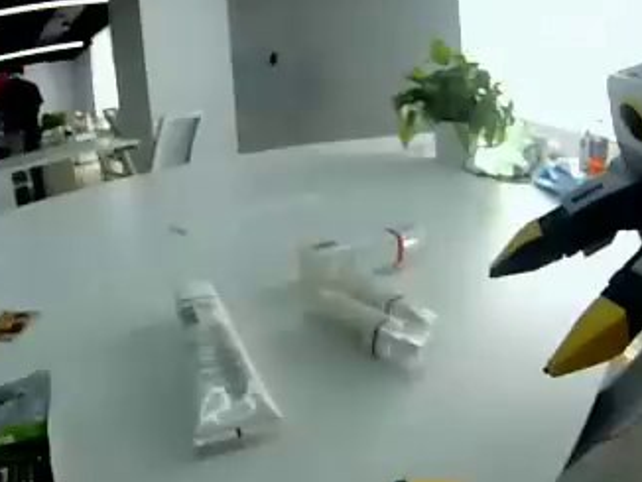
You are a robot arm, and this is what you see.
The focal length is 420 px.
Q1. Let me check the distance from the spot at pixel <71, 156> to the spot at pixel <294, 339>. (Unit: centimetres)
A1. 241.3 centimetres

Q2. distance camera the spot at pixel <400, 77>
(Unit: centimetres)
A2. 274.8 centimetres

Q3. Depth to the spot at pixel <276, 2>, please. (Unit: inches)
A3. 126.0 inches

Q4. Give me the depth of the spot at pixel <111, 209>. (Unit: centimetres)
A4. 77.7 centimetres

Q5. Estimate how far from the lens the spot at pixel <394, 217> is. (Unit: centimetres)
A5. 68.6 centimetres

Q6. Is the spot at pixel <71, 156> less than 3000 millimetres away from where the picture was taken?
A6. yes

